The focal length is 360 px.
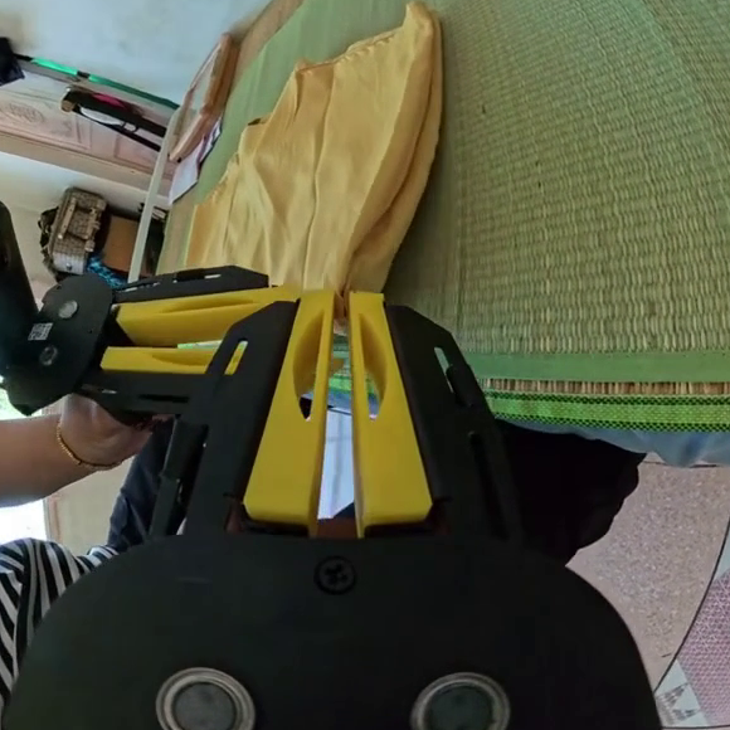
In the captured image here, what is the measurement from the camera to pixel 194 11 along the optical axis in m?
0.70

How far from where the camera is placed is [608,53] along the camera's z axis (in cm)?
15.3

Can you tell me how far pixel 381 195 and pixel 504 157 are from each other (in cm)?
10.1

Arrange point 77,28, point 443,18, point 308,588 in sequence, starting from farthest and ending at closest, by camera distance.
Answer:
1. point 77,28
2. point 443,18
3. point 308,588

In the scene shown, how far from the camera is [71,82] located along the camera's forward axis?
0.85m

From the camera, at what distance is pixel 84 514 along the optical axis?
2.53 meters

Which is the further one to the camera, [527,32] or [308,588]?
[527,32]

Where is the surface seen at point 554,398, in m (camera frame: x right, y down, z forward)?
(0.115, 0.023, 0.202)

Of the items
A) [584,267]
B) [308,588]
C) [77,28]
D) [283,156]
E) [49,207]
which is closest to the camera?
[308,588]

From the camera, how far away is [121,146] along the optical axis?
59.78 inches

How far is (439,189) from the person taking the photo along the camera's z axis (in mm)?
270

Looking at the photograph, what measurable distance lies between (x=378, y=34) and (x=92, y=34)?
1.32 metres

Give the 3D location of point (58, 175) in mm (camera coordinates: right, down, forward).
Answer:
(-2108, -1204, 1624)

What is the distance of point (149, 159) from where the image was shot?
1.69 meters

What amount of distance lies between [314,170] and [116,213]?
109.34 inches

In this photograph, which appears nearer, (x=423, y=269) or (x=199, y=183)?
(x=423, y=269)

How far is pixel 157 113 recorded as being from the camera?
45.65 inches

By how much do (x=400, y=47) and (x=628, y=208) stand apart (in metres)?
0.30

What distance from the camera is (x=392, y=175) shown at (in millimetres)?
257

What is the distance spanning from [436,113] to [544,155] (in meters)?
0.11

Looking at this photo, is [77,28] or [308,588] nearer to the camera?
[308,588]

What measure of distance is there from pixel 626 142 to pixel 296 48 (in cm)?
67.8

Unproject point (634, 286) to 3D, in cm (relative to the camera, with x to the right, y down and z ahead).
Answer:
(15.5, -3.8, 16.7)
